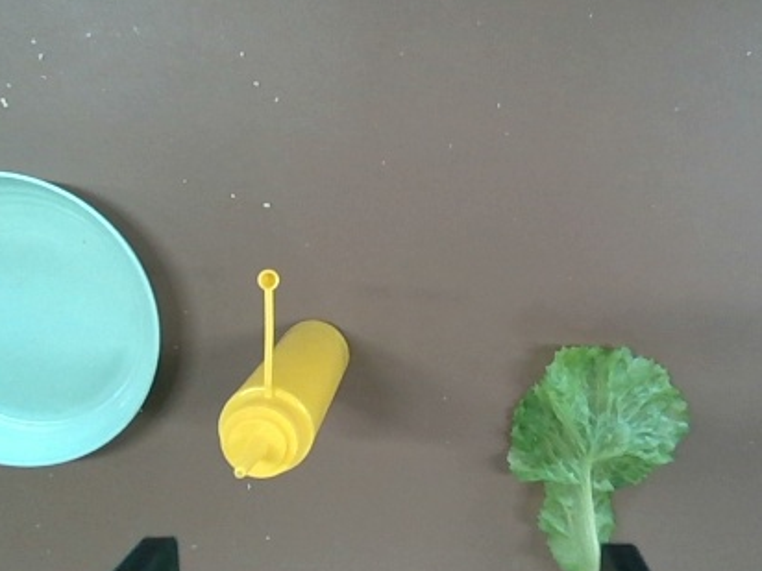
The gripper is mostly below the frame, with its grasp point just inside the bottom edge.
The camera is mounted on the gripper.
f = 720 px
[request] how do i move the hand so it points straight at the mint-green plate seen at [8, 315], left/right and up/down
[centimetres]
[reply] 28.2 cm to the left; 1.1 cm up.
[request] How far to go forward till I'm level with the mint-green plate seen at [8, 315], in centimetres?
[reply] About 32.6 cm.
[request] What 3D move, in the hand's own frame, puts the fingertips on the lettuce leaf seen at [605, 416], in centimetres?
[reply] 12.3 cm to the right; 5.6 cm down; 31.1 cm forward.
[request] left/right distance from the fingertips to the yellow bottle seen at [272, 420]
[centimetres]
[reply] 6.9 cm to the left.
